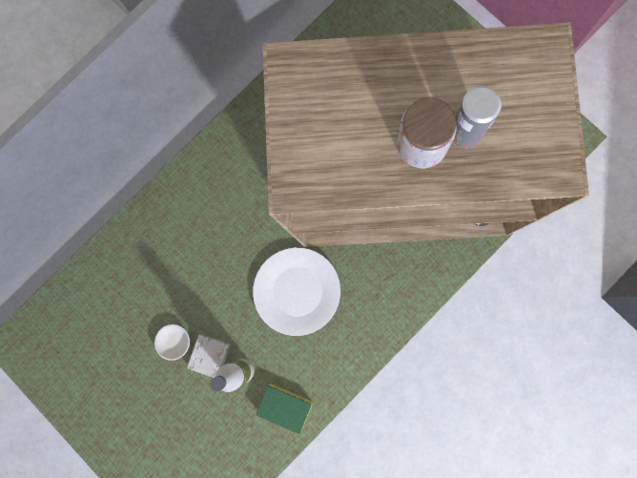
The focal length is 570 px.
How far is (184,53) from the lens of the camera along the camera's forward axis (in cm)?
126.5

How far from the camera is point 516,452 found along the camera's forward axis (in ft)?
6.986

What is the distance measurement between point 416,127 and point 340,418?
1.648m

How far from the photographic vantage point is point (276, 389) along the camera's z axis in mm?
1350

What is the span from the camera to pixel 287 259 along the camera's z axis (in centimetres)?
141.2

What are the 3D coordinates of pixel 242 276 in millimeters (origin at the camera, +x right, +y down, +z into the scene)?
(-190, 93, 1429)

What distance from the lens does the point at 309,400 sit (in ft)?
4.517

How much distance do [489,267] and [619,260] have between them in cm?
50.9

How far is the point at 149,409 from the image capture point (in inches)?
55.55

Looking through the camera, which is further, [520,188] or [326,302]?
[326,302]

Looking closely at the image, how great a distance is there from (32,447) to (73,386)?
1.106 meters

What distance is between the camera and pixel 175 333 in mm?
1423

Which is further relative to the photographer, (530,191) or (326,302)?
(326,302)

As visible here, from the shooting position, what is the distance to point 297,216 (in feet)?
3.834

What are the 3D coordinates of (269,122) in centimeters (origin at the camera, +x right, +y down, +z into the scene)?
(-8.0, -19.0, 93.0)

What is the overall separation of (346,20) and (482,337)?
1.321 metres

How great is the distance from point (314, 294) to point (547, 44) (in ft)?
2.549

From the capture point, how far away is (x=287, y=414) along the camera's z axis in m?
1.341

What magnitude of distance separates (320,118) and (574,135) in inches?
16.05

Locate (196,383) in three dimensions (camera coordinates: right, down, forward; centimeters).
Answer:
(-29.9, 35.5, 140.8)
